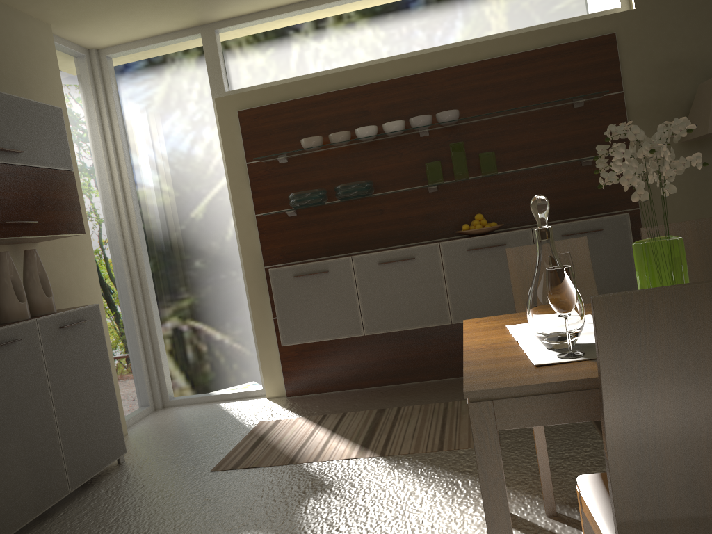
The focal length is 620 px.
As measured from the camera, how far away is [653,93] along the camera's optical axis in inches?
167

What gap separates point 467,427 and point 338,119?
241cm

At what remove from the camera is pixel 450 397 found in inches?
163

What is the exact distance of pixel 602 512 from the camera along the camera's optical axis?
142 cm

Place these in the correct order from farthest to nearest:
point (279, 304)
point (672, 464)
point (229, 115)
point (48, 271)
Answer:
point (229, 115) > point (279, 304) > point (48, 271) > point (672, 464)

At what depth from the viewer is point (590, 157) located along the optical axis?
4070mm

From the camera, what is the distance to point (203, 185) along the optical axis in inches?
196

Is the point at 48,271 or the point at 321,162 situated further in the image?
the point at 321,162

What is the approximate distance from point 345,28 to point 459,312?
232 centimetres

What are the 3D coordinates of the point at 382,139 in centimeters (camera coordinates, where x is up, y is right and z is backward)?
(93, 20, -452)

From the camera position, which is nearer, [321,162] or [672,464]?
[672,464]

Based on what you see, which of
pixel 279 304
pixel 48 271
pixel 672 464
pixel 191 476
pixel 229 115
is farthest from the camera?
pixel 229 115

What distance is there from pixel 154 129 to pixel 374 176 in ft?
6.17

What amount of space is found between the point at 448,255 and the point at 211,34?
2571mm

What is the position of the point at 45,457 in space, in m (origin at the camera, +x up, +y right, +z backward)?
(-0.99, -1.62, -3.21)

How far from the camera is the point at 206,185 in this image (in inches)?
196

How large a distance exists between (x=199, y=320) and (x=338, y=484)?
2480 millimetres

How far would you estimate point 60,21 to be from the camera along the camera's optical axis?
171 inches

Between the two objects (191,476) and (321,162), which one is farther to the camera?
(321,162)

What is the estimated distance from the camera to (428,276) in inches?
167

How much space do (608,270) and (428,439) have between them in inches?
66.0

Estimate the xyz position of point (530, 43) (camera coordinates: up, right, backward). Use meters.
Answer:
(1.58, 1.23, -4.36)

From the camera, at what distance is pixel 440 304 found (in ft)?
13.9
